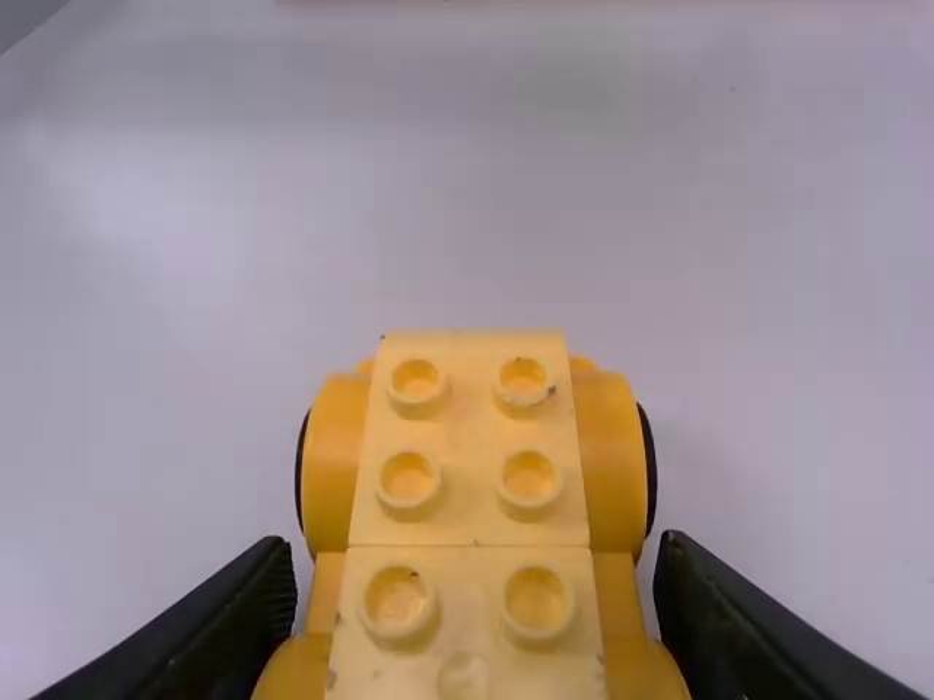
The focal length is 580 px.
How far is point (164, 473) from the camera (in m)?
0.13
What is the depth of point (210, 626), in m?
0.07
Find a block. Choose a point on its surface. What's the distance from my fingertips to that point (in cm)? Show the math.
Where the fingertips would meet: pixel (473, 566), depth ≈ 9.5 cm
Block: pixel (469, 451), depth ≈ 7.3 cm
Ahead = object depth - fingertip depth = 7.3 - 9.5 = -2.2 cm
Right of the fingertips ≈ -0.1 cm
Down from the fingertips ≈ -2.3 cm
Distance = √(ahead² + right² + down²) = √((-2.2)² + (-0.1)² + (-2.3)²) = 3.2 cm
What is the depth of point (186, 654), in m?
0.06
